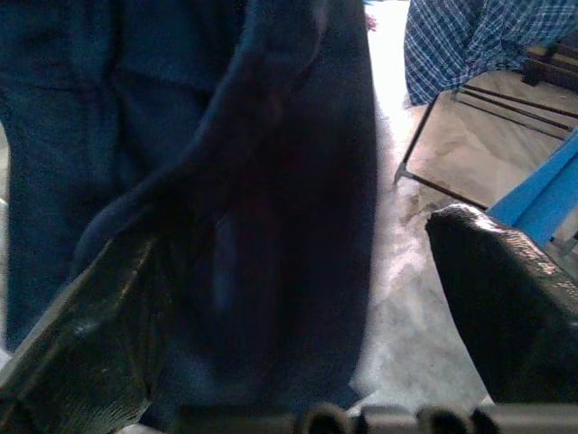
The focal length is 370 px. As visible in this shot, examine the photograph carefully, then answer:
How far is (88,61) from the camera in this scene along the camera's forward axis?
0.084 m

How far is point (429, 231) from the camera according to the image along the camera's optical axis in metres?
0.100

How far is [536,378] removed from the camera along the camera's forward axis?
0.061m

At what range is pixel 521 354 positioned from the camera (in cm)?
6.3

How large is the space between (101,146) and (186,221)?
0.032m

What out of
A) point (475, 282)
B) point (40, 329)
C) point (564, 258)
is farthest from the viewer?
point (564, 258)

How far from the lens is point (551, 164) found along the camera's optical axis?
0.642 metres

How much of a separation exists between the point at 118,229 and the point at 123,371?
0.093 ft

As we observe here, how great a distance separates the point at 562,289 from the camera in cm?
6.1

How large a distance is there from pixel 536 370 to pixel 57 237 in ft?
0.368

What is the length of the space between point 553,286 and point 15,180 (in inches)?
4.81

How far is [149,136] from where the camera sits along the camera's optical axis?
0.091 m

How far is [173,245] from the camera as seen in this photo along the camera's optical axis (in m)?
0.077

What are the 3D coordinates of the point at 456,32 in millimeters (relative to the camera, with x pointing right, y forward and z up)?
(257, 558, 273)

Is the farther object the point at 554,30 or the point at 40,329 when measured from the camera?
the point at 554,30

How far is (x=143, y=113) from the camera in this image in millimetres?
90

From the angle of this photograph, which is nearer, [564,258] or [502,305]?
[502,305]

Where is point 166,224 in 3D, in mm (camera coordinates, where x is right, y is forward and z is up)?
(-25, 76, -3)

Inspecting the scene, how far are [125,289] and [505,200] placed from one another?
80.3 cm

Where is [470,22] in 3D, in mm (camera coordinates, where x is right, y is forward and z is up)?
(273, 549, 284)

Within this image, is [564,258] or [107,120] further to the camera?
[564,258]

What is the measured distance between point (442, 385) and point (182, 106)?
0.858m

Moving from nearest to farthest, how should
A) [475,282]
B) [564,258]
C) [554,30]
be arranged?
[475,282], [554,30], [564,258]
